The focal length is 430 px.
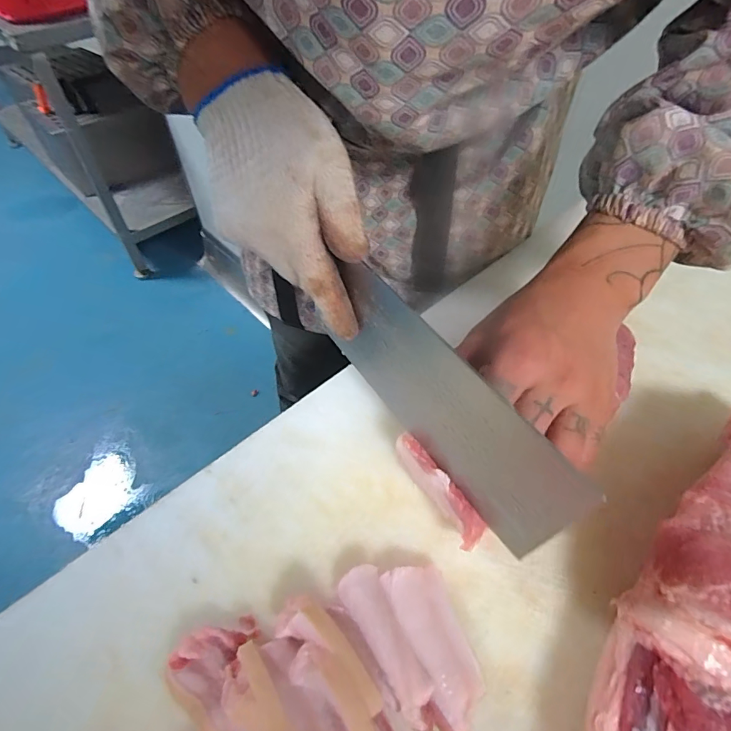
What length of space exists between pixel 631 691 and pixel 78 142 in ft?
5.855

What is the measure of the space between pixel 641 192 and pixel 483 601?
0.274m

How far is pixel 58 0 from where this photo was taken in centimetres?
109.6

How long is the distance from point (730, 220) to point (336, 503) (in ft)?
0.998

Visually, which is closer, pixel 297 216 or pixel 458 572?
pixel 297 216

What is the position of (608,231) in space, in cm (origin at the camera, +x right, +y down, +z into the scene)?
(15.6, -8.7, 28.5)

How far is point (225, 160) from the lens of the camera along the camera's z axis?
268 mm

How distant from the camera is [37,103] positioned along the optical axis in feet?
4.804

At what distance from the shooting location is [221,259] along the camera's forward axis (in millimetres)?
1518

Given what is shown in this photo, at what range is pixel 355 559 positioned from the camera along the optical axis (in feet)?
0.973

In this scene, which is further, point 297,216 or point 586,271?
point 586,271

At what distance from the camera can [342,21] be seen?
0.200 meters

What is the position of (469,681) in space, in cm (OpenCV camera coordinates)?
(5.6, 17.2, 24.5)

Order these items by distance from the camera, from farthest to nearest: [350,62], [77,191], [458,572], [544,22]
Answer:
[77,191]
[458,572]
[350,62]
[544,22]

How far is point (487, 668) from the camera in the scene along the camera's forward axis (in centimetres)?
26.1

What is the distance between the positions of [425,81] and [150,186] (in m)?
1.668

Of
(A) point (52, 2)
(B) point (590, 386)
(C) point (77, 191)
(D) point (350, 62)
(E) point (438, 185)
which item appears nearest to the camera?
(D) point (350, 62)

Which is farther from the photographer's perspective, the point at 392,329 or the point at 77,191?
the point at 77,191

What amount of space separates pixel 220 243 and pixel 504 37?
1.413m

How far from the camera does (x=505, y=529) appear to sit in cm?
26.7

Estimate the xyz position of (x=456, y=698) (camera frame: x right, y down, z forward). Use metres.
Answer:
(0.047, 0.178, 0.240)

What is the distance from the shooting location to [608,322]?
292mm

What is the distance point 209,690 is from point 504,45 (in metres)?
0.378
